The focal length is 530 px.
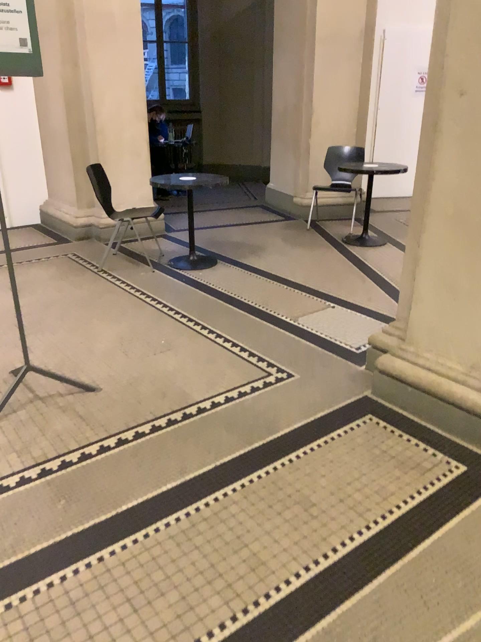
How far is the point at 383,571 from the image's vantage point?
1613 millimetres

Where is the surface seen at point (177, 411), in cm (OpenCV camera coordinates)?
(-29, 45, 246)

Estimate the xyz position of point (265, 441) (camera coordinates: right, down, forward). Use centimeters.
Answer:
(11, 54, 224)

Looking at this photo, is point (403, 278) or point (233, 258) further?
point (233, 258)

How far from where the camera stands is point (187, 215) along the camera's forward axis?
4.50 metres

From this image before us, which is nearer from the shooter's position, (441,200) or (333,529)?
(333,529)

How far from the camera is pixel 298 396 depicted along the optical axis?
258 cm

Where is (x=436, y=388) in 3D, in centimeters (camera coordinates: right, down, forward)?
(85, 32, 231)

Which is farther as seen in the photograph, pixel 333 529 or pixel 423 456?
pixel 423 456

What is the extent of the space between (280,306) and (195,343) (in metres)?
0.78

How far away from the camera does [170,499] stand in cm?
191

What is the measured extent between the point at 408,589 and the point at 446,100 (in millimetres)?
1715

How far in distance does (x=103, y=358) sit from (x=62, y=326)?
0.57 m

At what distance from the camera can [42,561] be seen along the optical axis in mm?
1645

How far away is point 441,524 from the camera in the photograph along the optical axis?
179 centimetres

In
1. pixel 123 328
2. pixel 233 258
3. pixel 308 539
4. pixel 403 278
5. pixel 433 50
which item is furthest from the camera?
pixel 233 258

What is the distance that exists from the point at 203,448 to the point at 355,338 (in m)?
1.32

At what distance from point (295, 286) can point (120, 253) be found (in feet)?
5.70

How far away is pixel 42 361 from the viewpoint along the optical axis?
2891mm

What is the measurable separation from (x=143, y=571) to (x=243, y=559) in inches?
12.2

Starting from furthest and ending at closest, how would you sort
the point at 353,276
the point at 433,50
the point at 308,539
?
the point at 353,276, the point at 433,50, the point at 308,539

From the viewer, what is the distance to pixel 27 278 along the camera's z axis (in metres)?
4.20

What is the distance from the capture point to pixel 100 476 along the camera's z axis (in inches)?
79.7
